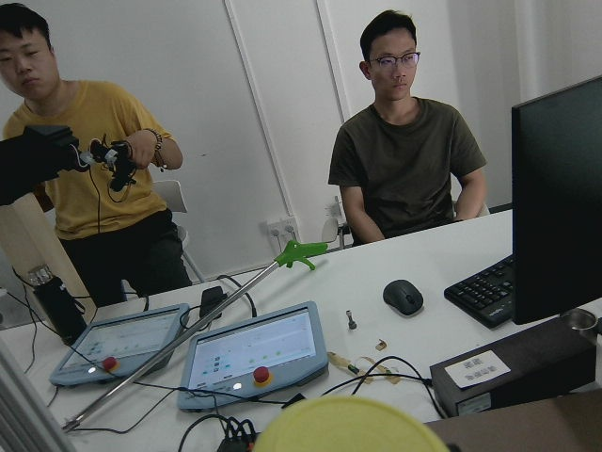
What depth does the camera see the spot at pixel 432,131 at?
149.0 centimeters

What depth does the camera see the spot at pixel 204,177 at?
241.7 centimeters

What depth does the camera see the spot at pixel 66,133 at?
107.7 centimeters

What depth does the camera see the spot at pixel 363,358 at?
82.8 centimeters

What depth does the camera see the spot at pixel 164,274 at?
145.5 centimeters

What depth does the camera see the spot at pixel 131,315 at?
115.2 centimeters

